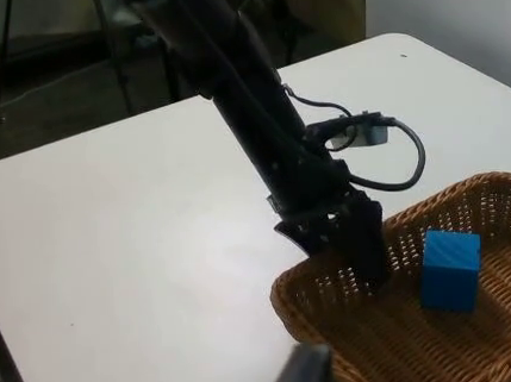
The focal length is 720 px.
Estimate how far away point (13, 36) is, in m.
2.467
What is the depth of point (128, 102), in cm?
239.2
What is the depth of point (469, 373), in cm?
60.6
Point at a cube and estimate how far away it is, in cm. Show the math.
Pixel: (450, 267)
Opposite edges: (447, 309), (454, 231)
Apparent size = sqrt((454 - 447)**2 + (309 - 231)**2) = 78 px
Real size ~ 7.1 cm
Distance = focal length * real size / apparent size = 720 * 7.1 / 78 = 65.5 cm
